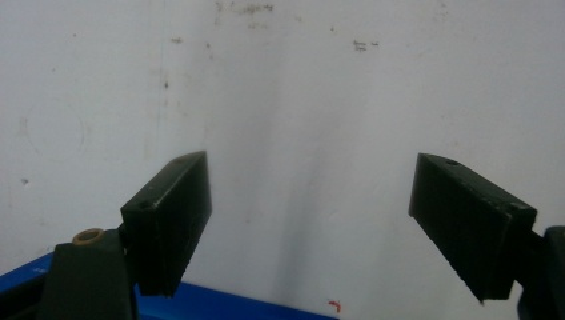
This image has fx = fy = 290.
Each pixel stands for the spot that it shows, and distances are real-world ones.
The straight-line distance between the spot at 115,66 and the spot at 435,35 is 22.0cm.
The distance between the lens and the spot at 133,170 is 21.9cm.
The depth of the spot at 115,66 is 20.9cm.
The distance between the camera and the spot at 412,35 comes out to 18.1cm.
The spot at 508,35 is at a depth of 17.4cm.
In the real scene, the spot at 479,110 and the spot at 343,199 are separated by 10.4cm, point to point.
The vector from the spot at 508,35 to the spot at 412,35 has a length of 5.6cm.
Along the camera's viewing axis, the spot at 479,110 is 18.2cm out.
